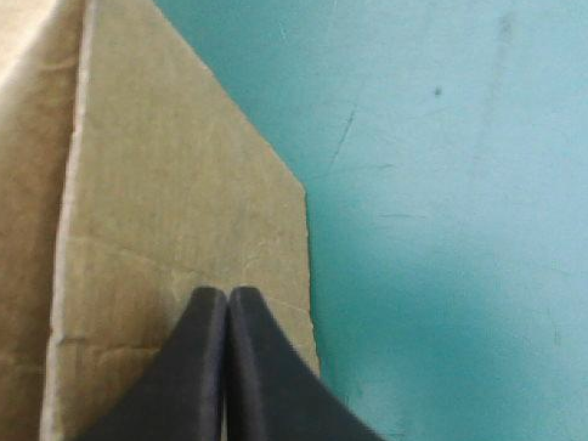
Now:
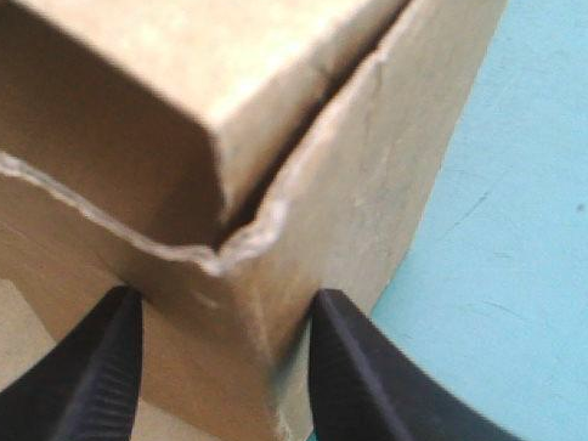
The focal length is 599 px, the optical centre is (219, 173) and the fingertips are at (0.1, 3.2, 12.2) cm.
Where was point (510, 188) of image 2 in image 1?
[371, 99]
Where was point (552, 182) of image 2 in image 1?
[406, 77]
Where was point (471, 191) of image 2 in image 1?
[339, 117]
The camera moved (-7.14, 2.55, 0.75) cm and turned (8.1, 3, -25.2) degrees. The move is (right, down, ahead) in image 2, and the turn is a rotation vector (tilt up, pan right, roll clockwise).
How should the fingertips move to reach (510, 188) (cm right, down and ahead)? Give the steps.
In image 1: (371, 99)
Lens distortion: small
Corrected for the turn = (371, 99) rotated by (-8.1, -3, 25.2) degrees = (338, 246)
Parallax in x = 338 - 510 = -172 px
Pixels from centre = 338 - 219 = 119 px
Depth = (focal length · move right - pixels from centre · move ahead) / parallax = (599 · (-7.14) - 119 · 0.75) / (-172) = (-4276.86 - 89.25) / (-172) = -4366.11 / (-172) = 25.4 cm
Right of the camera ≈ 12.2 cm
Down from the camera ≈ 0.7 cm
From the fingertips = (right, down, depth) - fingertips = (12.2, 0.7, 25.4) - (0.1, 3.2, 12.2) = (12.1, -2.5, 13.2) cm
If I closed now, would that point be between the fingertips? no
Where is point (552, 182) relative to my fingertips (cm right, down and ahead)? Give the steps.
In image 1: (406, 77)
Lens distortion: small
Corrected for the turn = (406, 77) rotated by (-8.1, -3, 25.2) degrees = (377, 241)
Parallax in x = 377 - 552 = -175 px
Pixels from centre = 377 - 219 = 158 px
Depth = (focal length · move right - pixels from centre · move ahead) / parallax = (599 · (-7.14) - 158 · 0.75) / (-175) = (-4276.86 - 118.5) / (-175) = -4395.36 / (-175) = 25.1 cm
Right of the camera ≈ 13.8 cm
Down from the camera ≈ 0.4 cm
From the fingertips = (right, down, depth) - fingertips = (13.8, 0.4, 25.1) - (0.1, 3.2, 12.2) = (13.7, -2.8, 12.9) cm
If I closed now, would that point be between the fingertips? no
